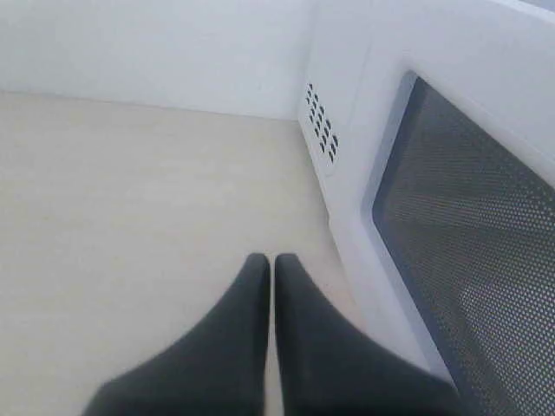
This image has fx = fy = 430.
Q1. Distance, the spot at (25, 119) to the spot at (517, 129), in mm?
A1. 588 millimetres

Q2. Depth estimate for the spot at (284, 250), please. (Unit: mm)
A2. 418 millimetres

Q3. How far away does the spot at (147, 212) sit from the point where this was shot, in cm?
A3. 44.1 centimetres

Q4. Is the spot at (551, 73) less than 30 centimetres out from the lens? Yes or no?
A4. yes

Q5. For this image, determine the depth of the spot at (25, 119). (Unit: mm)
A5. 575 millimetres

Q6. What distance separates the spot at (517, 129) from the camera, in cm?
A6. 19.2 centimetres

